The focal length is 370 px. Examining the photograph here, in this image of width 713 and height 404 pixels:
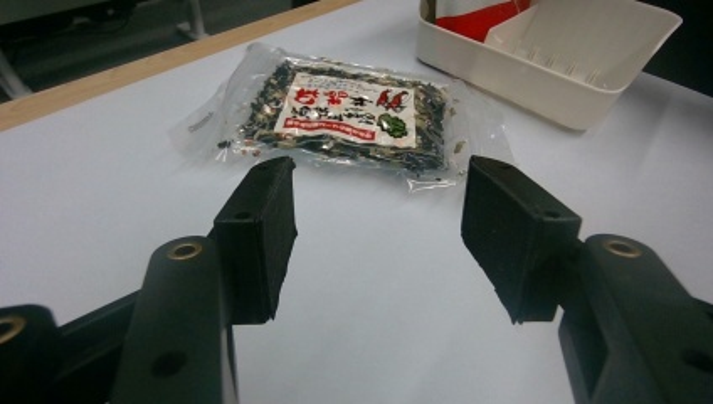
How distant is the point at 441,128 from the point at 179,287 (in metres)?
0.294

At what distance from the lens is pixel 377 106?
0.339m

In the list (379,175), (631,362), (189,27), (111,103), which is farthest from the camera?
(189,27)

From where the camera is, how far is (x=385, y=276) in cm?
23.9

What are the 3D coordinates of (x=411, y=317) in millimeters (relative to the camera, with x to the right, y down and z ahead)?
(33, 70, 222)

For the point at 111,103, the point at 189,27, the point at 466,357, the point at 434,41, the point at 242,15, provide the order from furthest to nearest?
the point at 242,15
the point at 189,27
the point at 434,41
the point at 111,103
the point at 466,357

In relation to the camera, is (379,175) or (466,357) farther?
(379,175)

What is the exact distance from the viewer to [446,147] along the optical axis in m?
0.310

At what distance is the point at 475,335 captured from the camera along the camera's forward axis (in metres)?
0.218

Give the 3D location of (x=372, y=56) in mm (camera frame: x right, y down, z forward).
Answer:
(19, -177, 440)

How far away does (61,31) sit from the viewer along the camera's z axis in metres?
1.660

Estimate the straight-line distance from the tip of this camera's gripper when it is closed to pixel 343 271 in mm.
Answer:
140

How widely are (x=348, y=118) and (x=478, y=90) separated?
176 mm

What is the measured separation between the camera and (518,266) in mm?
83

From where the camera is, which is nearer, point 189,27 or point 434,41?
point 434,41

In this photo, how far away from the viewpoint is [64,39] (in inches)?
64.66

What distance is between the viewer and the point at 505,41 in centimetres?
43.5

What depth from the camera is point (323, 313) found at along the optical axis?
0.714ft

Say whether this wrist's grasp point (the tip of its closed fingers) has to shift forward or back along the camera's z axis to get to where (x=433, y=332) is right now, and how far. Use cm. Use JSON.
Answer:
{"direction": "forward", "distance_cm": 10.9}

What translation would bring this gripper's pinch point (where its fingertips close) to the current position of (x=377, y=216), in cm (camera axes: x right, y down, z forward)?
(1.1, 1.5, 16.5)

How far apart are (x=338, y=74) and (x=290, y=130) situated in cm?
10.6

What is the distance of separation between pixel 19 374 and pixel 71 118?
0.338 metres

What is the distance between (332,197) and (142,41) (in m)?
1.899

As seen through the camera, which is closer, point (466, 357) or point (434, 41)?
point (466, 357)

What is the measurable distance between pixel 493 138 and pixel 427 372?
207mm

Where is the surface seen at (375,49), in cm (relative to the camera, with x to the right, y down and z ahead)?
(2.4, -19.0, 45.2)

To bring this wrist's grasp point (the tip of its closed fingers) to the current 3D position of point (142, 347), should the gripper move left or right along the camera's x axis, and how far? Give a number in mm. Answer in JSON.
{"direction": "left", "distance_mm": 37}
